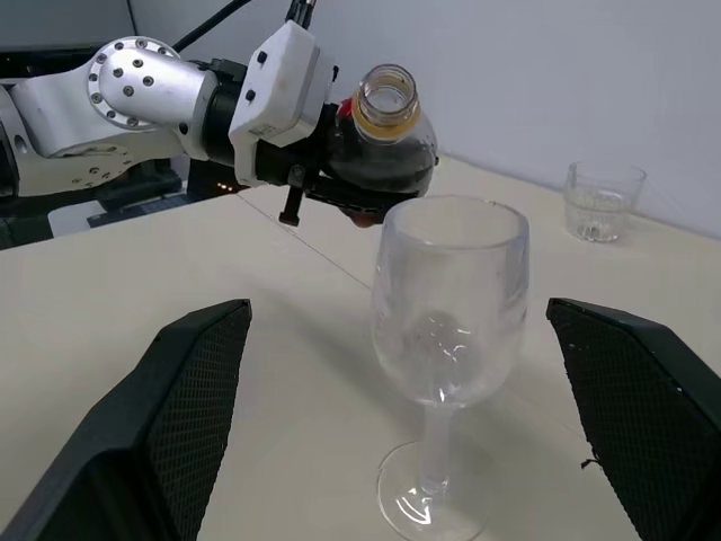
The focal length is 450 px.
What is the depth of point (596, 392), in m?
0.085
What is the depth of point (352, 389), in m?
0.356
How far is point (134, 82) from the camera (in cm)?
25.0
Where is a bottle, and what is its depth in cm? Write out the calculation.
Pixel: (384, 147)
Edges: (370, 189), (407, 72)
Apparent size = √((407 - 370)² + (189 - 72)²) = 123 px
True size ≈ 6.3 cm
Depth = focal length · true size / apparent size = 450 · 6.3 / 123 = 23.0 cm
